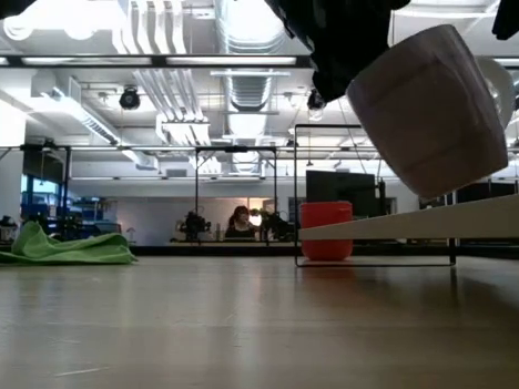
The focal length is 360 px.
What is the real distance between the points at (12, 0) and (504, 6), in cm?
51.6
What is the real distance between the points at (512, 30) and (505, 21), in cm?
1.7
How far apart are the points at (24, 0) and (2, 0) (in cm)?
2.4
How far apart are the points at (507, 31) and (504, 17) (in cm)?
1.9
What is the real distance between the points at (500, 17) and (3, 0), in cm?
52.1
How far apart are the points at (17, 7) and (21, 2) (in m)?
0.007
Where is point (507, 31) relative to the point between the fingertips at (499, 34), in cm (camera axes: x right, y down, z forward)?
0.8, -0.3, -0.1
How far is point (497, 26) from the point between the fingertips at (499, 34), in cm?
1.1
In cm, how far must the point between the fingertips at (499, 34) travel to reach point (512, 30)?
1.2
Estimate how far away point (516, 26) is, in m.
0.37
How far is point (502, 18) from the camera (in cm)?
36.6
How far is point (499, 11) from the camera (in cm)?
36.8
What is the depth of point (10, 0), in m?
0.39
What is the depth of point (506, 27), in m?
0.36
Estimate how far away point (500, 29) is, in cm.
36.9
